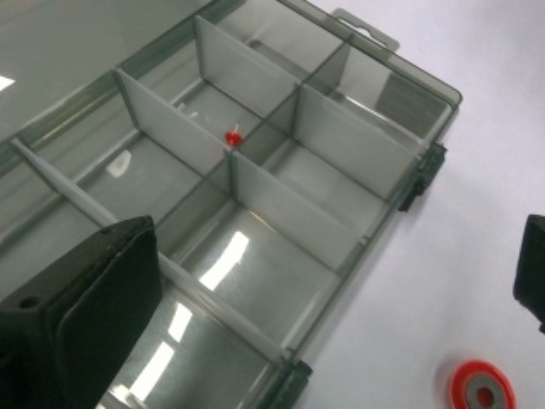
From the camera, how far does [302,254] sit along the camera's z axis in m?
0.17

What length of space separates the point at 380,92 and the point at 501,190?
0.291 ft

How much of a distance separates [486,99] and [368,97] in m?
0.09

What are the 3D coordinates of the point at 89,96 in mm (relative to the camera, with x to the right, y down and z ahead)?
(-75, -45, 158)

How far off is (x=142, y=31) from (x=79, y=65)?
0.138ft

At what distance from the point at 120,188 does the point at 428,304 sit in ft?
0.51

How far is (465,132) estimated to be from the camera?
0.710ft

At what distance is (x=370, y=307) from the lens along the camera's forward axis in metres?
0.17

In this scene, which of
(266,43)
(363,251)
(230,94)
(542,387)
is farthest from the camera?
(266,43)

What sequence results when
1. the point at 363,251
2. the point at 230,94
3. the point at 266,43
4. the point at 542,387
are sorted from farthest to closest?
the point at 266,43
the point at 230,94
the point at 542,387
the point at 363,251

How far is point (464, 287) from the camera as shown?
0.17 m

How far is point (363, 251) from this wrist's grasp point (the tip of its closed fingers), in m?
0.03

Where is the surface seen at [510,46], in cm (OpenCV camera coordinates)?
(17.4, -11.6, 25.6)

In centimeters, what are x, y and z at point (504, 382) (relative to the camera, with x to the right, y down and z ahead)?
(9.9, 7.5, 14.8)

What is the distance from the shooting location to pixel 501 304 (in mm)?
171

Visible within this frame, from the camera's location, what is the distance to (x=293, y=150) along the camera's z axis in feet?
0.65

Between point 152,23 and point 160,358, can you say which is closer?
point 160,358

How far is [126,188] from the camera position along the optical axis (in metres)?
0.18

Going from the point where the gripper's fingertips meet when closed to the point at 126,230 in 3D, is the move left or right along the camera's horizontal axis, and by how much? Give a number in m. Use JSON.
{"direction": "left", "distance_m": 0.048}

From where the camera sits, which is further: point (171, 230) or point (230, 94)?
point (230, 94)

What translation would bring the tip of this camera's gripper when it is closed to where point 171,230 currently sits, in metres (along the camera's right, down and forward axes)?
(-0.057, 0.003, 0.033)

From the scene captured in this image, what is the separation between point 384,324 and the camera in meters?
0.16

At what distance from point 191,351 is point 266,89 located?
0.12 m

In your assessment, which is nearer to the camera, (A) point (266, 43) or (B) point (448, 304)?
(B) point (448, 304)

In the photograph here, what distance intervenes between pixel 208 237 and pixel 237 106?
0.259 ft

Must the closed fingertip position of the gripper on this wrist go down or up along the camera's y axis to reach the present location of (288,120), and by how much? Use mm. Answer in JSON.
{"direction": "up", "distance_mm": 48}

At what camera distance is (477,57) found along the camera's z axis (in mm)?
248
